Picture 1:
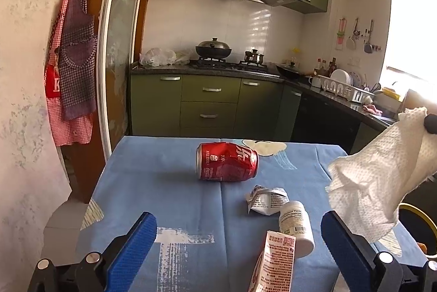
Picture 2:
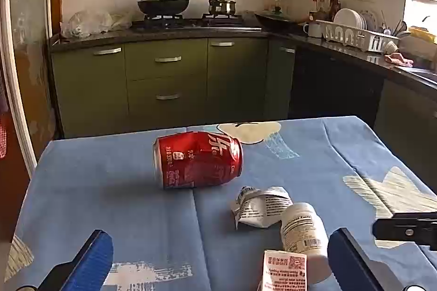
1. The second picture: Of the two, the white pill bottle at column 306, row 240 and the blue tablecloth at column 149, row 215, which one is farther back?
In terms of distance to the camera, between the white pill bottle at column 306, row 240 and the blue tablecloth at column 149, row 215 the larger belongs to the blue tablecloth.
